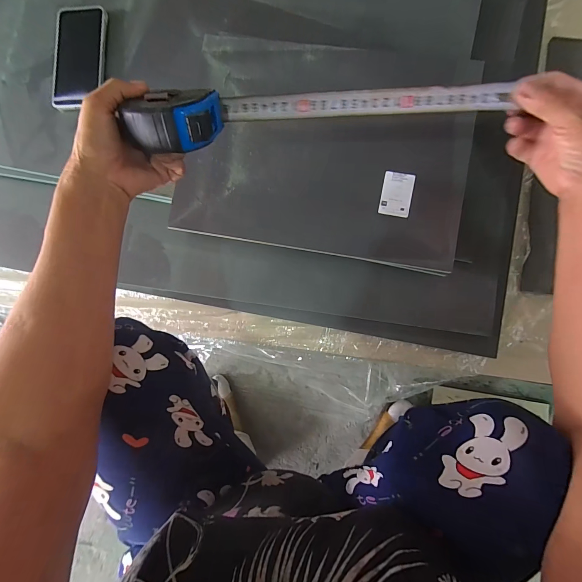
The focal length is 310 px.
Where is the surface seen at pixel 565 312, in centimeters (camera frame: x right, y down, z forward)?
(25.5, 2.0, 29.1)

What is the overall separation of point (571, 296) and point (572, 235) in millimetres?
56

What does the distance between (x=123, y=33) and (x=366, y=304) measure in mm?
564

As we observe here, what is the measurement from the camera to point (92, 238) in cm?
27.4

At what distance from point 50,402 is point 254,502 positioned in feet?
0.723

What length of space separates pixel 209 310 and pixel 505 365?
459 millimetres

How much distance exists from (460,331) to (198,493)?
0.399 meters

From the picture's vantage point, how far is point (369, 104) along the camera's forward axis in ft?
1.010

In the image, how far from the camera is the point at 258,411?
0.635 metres

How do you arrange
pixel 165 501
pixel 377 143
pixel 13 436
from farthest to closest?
pixel 377 143 → pixel 165 501 → pixel 13 436

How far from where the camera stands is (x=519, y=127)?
1.028 ft

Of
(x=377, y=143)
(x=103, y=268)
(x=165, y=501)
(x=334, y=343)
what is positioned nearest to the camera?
(x=103, y=268)

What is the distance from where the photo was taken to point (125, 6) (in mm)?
490

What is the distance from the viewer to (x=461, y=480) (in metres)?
0.248

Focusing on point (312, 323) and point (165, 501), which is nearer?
point (165, 501)

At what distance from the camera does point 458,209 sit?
16.55 inches

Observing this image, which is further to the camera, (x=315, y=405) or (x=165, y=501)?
(x=315, y=405)

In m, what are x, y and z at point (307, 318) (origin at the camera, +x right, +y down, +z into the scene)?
(0.026, 0.043, 0.497)

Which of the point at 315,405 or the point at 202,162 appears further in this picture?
the point at 315,405

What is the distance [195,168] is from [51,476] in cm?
38.9

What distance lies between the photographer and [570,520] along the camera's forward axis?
0.674 feet

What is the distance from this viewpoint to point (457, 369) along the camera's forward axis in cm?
47.1

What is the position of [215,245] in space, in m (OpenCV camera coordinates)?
(-0.116, -0.070, 0.482)
